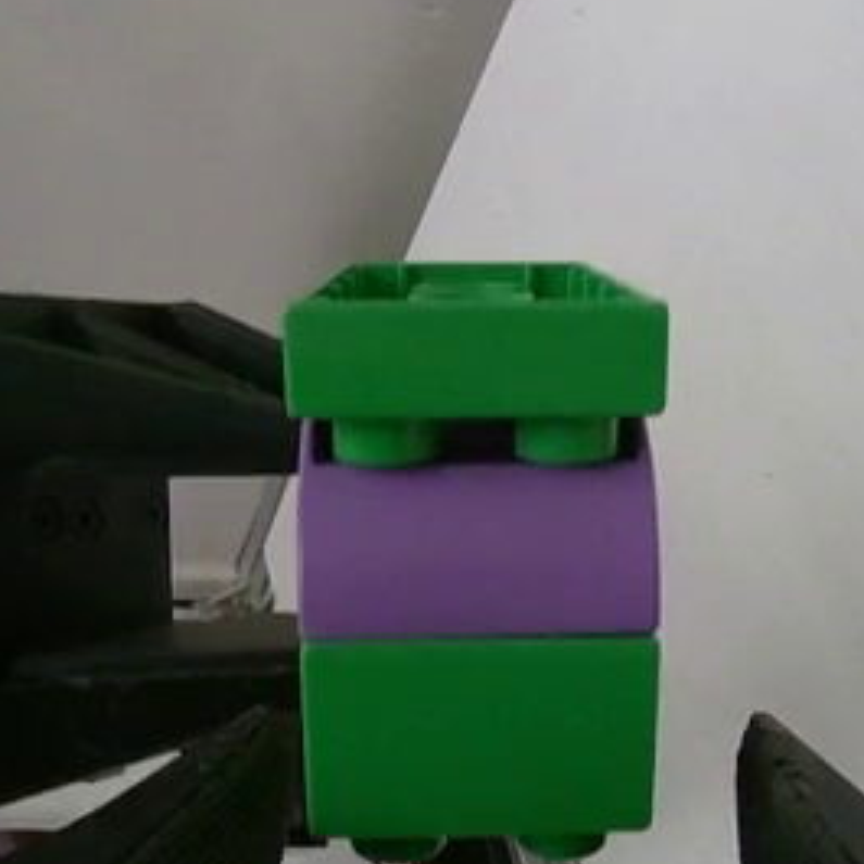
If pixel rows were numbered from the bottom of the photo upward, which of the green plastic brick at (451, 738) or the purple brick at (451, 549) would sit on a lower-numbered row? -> The green plastic brick
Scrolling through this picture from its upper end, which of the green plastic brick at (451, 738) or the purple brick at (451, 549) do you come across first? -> The purple brick
